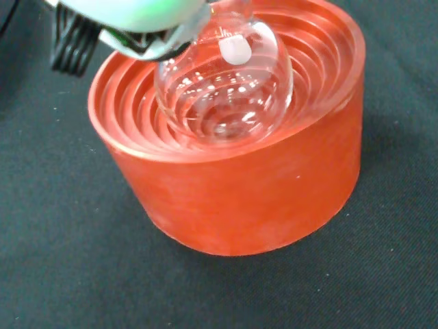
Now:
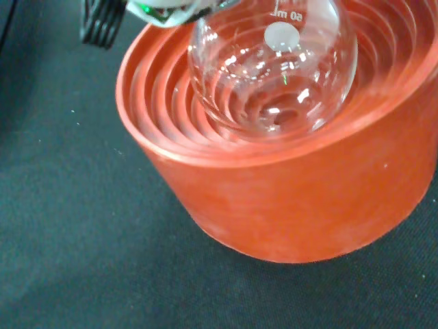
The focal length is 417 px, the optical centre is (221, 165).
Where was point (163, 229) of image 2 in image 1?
[119, 219]
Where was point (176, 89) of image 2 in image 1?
[144, 98]
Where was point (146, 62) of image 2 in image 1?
[118, 74]
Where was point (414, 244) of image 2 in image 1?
[325, 248]
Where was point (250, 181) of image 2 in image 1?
[185, 176]
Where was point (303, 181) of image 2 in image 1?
[229, 180]
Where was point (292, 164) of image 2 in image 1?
[219, 165]
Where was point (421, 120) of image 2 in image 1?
[330, 143]
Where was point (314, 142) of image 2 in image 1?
[237, 149]
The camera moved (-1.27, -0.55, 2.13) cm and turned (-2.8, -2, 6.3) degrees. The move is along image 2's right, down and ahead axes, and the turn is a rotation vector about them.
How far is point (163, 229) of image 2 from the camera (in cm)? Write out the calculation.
Same point in image 1: (119, 219)
Lens distortion: small
Corrected for the turn = (119, 219) rotated by (2.8, 2, -6.3) degrees = (140, 208)
Parallax in x = 140 − 163 = -23 px
Pixels from centre = 140 − 221 = -81 px
Depth = (focal length × move right − pixels from centre × move ahead) / parallax = (417 × (-1.27) − (-81) × 2.13) / (-23) = (-529.59 − (-172.53)) / (-23) = -357.06 / (-23) = 15.5 cm
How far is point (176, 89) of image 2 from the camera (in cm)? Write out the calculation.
Same point in image 1: (144, 98)
Lens distortion: small
Corrected for the turn = (144, 98) rotated by (2.8, 2, -6.3) degrees = (150, 86)
Parallax in x = 150 − 176 = -26 px
Pixels from centre = 150 − 221 = -71 px
Depth = (focal length × move right − pixels from centre × move ahead) / parallax = (417 × (-1.27) − (-71) × 2.13) / (-26) = (-529.59 − (-151.23)) / (-26) = -378.36 / (-26) = 14.6 cm
